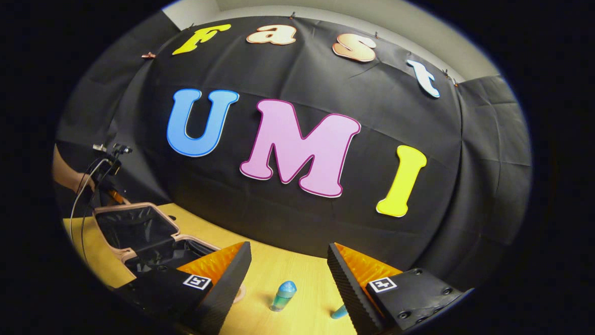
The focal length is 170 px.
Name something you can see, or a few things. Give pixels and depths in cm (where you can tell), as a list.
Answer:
- teal tube (340, 311)
- small blue-capped bottle (282, 295)
- open suitcase (138, 229)
- tabletop (269, 270): 44.0 cm

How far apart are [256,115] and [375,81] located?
496 millimetres

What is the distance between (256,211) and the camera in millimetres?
557

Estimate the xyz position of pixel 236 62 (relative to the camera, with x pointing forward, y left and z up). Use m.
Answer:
(0.500, 0.248, 0.506)

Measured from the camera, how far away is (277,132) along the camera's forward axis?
1.671ft

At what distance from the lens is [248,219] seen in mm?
574

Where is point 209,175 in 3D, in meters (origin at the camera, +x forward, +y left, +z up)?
(0.540, 0.332, -0.033)

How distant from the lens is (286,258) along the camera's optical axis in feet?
1.764

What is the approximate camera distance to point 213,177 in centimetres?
54.0

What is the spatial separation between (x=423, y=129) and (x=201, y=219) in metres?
1.118

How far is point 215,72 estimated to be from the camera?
500 mm

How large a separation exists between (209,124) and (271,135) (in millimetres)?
244

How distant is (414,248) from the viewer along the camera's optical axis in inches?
20.39

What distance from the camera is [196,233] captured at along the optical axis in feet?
1.693

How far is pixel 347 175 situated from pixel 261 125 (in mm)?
342
